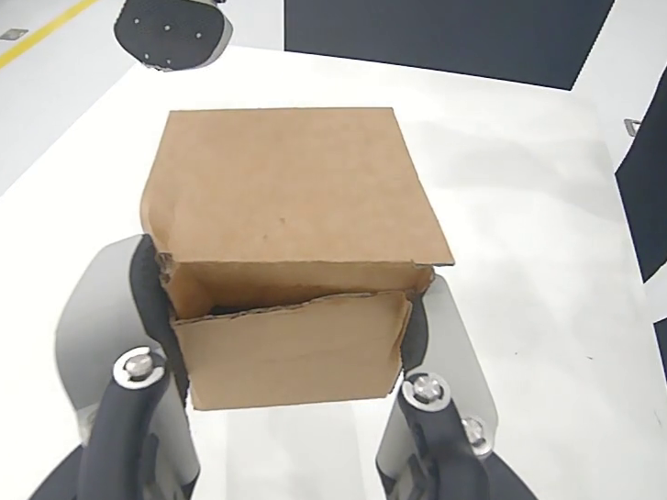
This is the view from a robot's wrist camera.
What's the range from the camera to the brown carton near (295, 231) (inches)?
4 in
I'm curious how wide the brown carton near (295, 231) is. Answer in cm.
7 cm
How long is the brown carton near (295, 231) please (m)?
0.10 m
